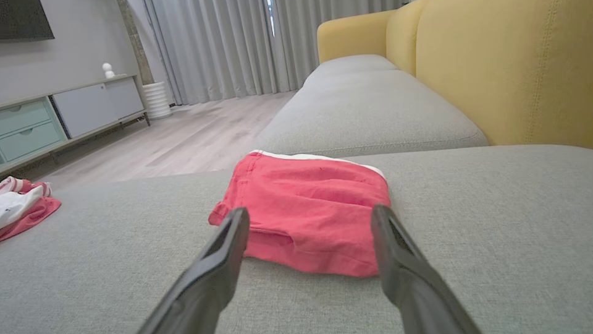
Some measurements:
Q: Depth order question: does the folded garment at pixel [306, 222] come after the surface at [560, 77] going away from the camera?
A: No.
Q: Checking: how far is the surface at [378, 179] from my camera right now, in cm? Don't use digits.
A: Thirty-two centimetres.
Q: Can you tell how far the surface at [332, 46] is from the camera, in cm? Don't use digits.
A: Two hundred seventy-nine centimetres.
